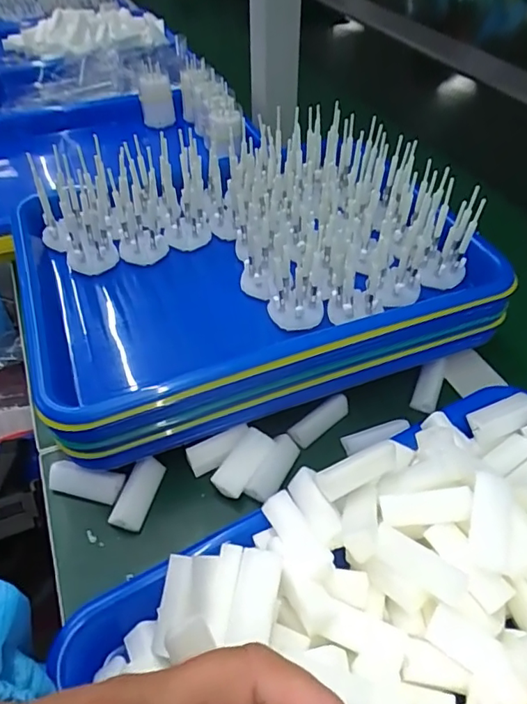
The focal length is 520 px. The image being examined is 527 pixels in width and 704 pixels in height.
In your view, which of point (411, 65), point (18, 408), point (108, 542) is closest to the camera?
point (108, 542)

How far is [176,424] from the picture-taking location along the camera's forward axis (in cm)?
31.9

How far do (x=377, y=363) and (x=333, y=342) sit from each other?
0.161 ft

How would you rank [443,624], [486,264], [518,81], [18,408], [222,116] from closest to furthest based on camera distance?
[443,624]
[486,264]
[222,116]
[18,408]
[518,81]

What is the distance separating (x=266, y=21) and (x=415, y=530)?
479mm

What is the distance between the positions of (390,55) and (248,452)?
117.8cm

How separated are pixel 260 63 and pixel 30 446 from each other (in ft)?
1.829

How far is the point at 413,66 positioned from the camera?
126.6cm

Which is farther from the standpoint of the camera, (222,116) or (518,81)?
(518,81)

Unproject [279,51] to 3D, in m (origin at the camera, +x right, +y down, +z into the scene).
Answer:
(0.017, -0.315, 0.541)

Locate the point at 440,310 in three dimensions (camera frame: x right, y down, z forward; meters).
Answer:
(0.117, -0.028, 0.348)

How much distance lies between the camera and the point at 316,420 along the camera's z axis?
366 mm

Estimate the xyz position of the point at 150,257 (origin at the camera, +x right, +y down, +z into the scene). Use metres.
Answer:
(-0.090, -0.075, 0.412)

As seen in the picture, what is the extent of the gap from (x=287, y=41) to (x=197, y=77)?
0.124 m

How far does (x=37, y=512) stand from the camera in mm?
616

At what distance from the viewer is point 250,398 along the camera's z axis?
331 mm

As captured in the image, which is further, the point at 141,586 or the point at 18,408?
the point at 18,408

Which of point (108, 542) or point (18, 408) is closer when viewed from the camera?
point (108, 542)

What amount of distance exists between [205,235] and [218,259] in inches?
1.48

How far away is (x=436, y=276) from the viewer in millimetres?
387

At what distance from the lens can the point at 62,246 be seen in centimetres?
41.4

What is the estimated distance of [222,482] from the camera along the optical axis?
0.331 metres

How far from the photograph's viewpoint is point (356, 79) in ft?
3.897
